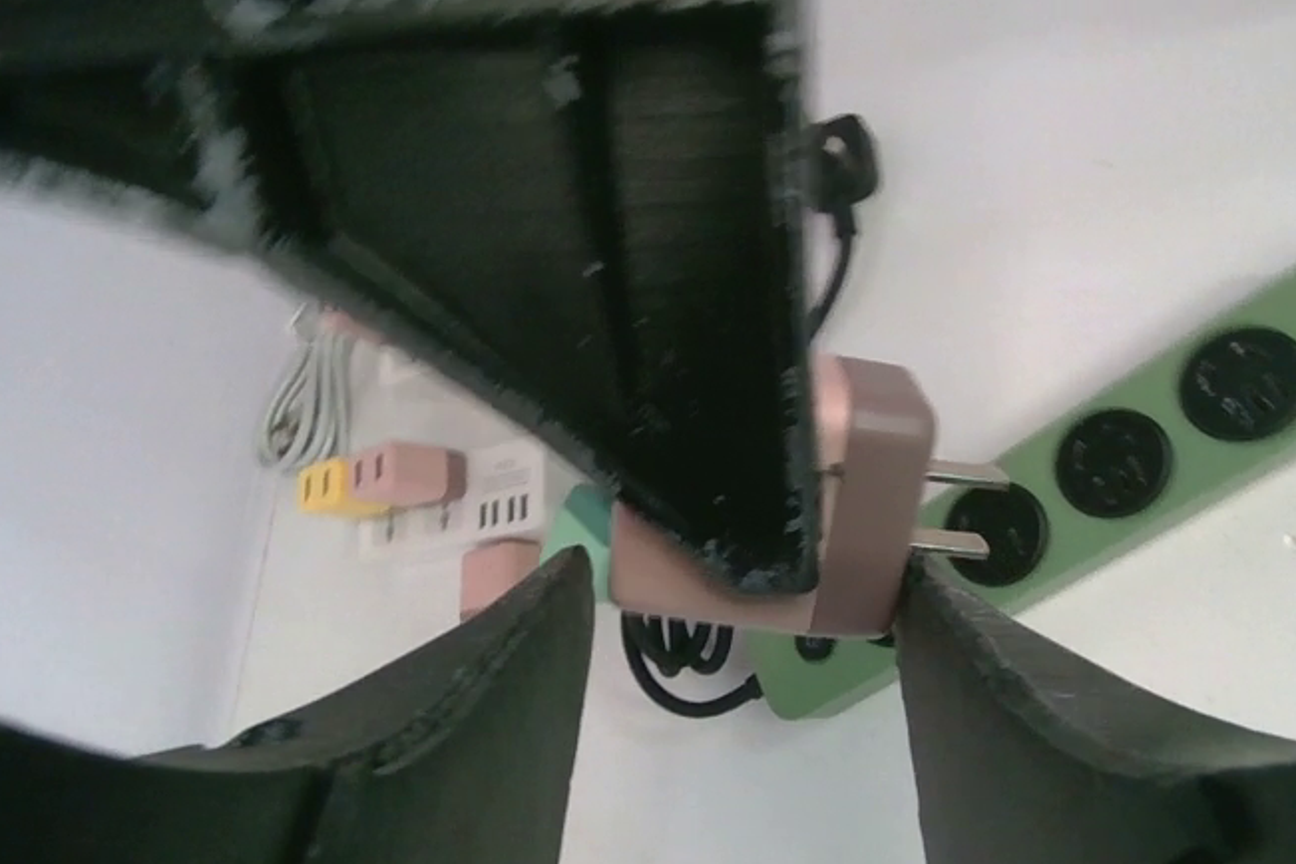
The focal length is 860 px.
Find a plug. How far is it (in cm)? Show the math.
Position in the image: (409, 476)
Endpoints: (353, 474), (464, 474)
Apparent size = 464 - 353 = 111 px
True size ≈ 5.4 cm
Distance = focal length * true size / apparent size = 860 * 5.4 / 111 = 41.8 cm
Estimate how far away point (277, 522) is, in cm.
61.6
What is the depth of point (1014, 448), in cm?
29.7
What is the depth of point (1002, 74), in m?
0.35
